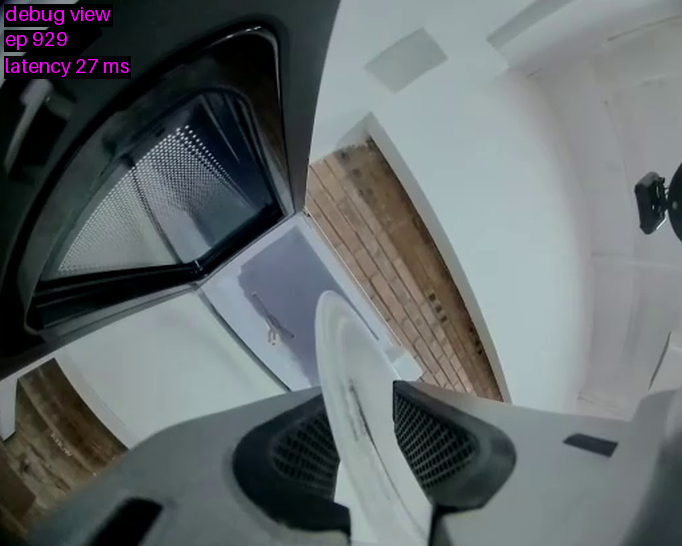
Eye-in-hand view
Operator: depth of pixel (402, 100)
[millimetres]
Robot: That's 581 mm.
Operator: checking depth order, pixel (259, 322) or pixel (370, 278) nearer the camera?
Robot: Pixel (259, 322) is closer to the camera.
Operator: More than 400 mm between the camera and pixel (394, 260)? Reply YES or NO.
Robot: YES
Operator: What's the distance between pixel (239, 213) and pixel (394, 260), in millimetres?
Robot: Looks like 652 mm.
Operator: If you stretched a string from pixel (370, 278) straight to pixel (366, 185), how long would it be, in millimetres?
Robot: Around 366 mm, point to point.
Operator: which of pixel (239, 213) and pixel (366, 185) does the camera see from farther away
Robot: Pixel (366, 185) is further away.
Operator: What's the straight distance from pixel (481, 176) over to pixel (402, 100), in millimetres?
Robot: Around 432 mm, point to point.
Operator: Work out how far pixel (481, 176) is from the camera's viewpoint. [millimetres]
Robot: Maybe 666 mm.
